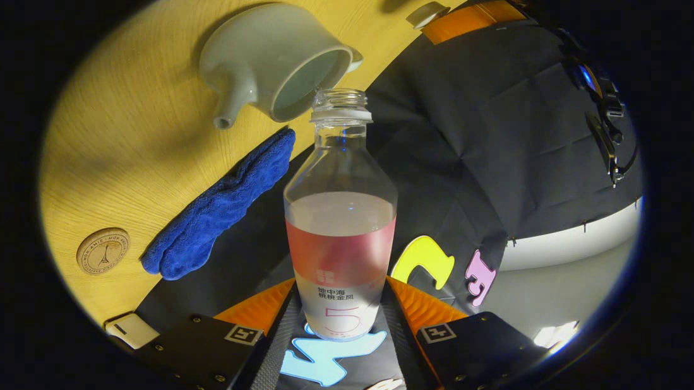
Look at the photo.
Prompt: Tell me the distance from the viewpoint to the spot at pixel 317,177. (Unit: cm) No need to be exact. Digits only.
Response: 8

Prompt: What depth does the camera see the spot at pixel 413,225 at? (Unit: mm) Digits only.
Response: 683

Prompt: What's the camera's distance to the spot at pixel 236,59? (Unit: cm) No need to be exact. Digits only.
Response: 6

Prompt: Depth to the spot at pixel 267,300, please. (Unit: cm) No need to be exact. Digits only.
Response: 10

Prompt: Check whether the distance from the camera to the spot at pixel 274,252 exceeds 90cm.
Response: no

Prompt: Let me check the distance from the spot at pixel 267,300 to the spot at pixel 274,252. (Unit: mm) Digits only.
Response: 403

